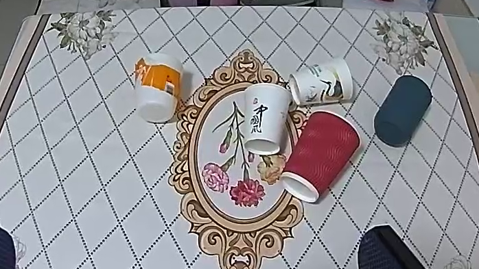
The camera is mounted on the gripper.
Which direction, right or left, is a sideways-moving arm going if it passes over the small white cup at (267, 101) before the white paper cup at (156, 70)?
A. left
B. right
A
If the white paper cup at (156, 70) tows the small white cup at (267, 101) behind it, which way is the pair heading in the image, right or left?
A. right
B. left
B
